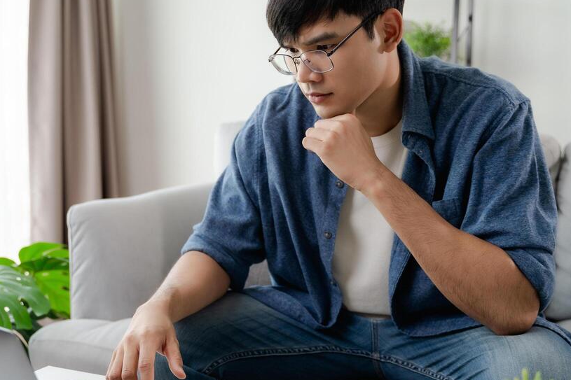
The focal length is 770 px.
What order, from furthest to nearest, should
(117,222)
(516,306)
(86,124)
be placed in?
(86,124), (117,222), (516,306)

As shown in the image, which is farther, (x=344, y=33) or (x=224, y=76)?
(x=224, y=76)

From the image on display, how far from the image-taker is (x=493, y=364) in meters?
1.12

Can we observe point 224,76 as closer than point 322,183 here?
No

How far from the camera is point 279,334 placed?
1349 millimetres

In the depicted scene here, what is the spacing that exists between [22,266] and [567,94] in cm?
186

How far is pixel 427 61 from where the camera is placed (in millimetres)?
1461

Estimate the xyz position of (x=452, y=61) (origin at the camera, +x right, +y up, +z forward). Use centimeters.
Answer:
(56, 43, 265)

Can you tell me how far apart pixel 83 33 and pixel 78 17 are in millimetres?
80

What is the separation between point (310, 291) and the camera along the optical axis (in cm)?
137

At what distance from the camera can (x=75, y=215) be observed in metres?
1.66

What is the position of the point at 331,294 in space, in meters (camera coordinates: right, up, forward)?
(0.08, -0.19, 1.36)

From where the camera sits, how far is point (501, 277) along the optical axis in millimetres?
1134

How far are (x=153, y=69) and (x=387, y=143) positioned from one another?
2.11 meters

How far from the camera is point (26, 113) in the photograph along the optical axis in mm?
2962

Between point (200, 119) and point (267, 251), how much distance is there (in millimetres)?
1852

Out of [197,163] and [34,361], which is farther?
[197,163]

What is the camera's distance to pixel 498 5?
274 centimetres

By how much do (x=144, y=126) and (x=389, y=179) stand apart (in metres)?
2.34

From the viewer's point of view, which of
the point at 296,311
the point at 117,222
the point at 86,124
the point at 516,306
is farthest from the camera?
the point at 86,124

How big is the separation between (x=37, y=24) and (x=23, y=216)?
748 millimetres

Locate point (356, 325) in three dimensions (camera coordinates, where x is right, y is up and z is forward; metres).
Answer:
(0.12, -0.23, 1.33)

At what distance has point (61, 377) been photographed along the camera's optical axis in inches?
44.1
